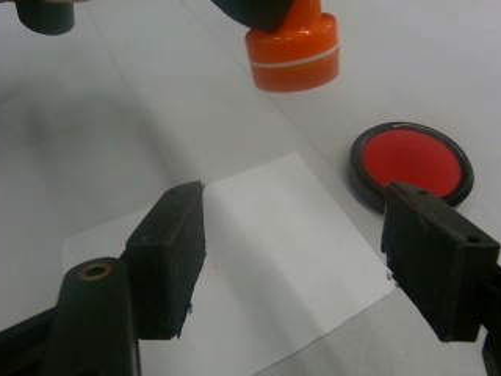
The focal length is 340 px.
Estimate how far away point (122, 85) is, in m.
0.272
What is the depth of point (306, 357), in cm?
14.6
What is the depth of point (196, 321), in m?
0.156
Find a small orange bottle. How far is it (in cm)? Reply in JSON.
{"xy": [293, 55], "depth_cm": 9.6}
